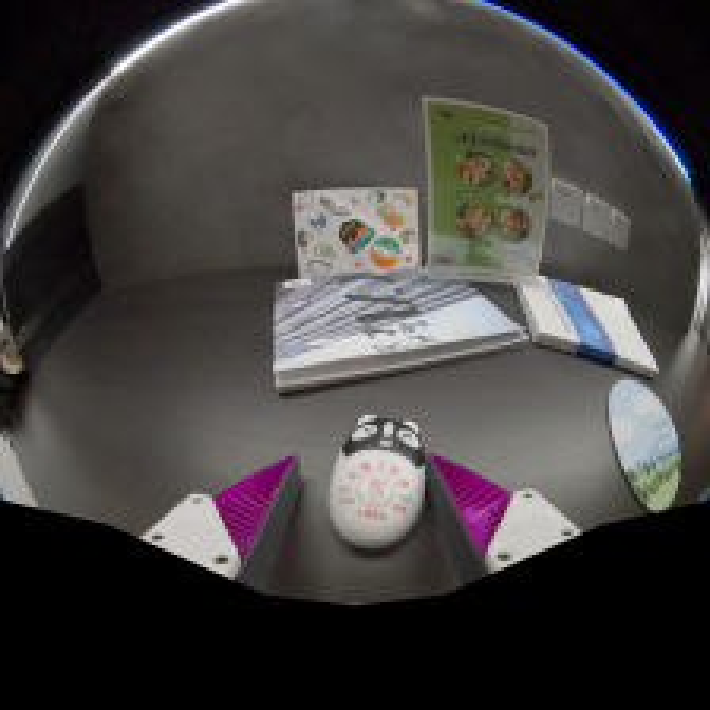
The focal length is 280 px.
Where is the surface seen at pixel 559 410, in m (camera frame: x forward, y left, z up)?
(0.227, -0.214, -0.059)

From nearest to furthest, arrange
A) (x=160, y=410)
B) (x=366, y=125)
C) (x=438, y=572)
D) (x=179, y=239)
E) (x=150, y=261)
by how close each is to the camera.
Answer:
(x=438, y=572) → (x=160, y=410) → (x=366, y=125) → (x=179, y=239) → (x=150, y=261)

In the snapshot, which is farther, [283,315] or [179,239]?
[179,239]

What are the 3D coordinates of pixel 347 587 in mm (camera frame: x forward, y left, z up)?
(126, 5, -146)

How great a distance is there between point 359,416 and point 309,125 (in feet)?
1.537

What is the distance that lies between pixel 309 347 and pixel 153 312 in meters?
0.357

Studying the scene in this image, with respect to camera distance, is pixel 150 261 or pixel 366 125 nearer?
pixel 366 125

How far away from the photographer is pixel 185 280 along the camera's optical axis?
51.3 cm

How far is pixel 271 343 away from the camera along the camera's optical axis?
32.7cm

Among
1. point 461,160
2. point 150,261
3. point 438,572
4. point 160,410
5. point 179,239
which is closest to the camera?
point 438,572

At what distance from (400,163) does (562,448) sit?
18.55 inches

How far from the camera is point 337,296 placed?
0.382 metres

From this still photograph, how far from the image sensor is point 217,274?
0.516 meters

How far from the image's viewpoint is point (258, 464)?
0.200 meters

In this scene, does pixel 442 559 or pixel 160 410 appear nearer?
pixel 442 559

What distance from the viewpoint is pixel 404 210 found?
0.425 m

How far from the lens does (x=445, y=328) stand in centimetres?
31.9

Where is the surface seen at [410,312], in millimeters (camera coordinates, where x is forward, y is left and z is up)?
(347, -70, 54)

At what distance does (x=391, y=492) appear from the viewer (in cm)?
13.1

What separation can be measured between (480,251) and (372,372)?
294 mm

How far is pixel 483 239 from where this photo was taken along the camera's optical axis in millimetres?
387

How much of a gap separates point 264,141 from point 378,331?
405mm

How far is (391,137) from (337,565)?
551 mm
